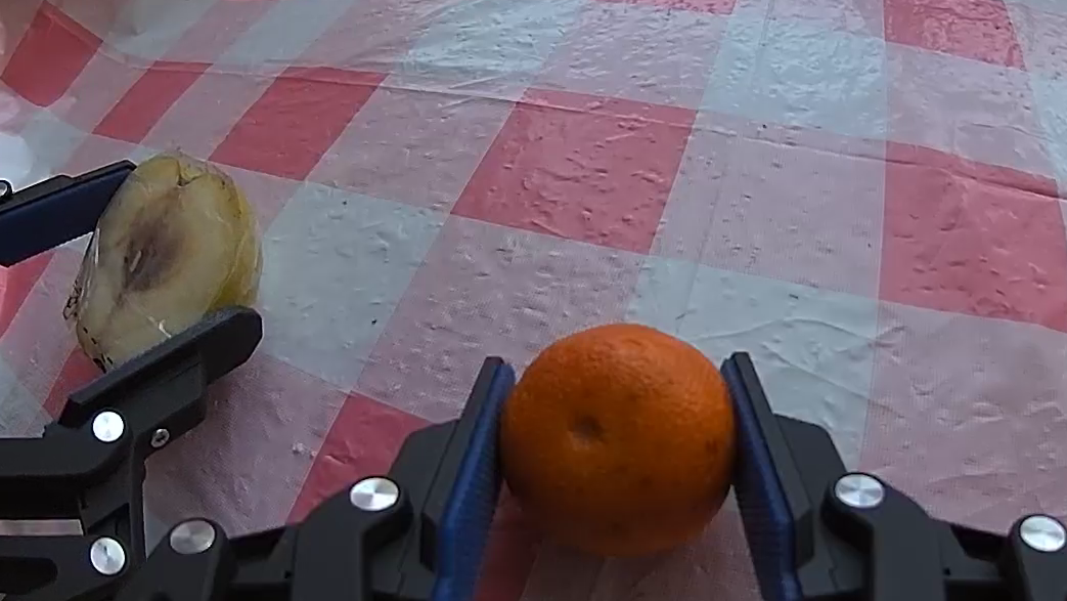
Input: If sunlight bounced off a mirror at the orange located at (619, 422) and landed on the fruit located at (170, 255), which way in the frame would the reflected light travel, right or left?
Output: left
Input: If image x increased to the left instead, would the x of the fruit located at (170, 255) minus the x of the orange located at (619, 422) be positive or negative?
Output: positive
